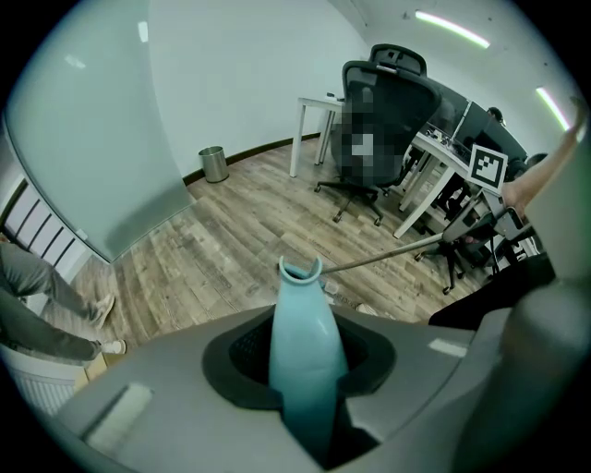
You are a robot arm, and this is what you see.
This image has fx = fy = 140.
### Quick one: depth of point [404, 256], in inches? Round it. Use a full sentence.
Looking through the camera, point [404, 256] is about 36 in away.

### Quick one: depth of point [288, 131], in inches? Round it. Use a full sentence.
Looking through the camera, point [288, 131] is about 71 in away.

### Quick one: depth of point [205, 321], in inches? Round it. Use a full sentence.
Looking through the camera, point [205, 321] is about 22 in away.

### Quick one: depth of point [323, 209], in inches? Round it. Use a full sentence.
Looking through the camera, point [323, 209] is about 44 in away.

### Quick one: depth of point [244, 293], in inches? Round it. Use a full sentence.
Looking through the camera, point [244, 293] is about 26 in away.

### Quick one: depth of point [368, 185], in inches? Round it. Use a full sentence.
Looking through the camera, point [368, 185] is about 31 in away.

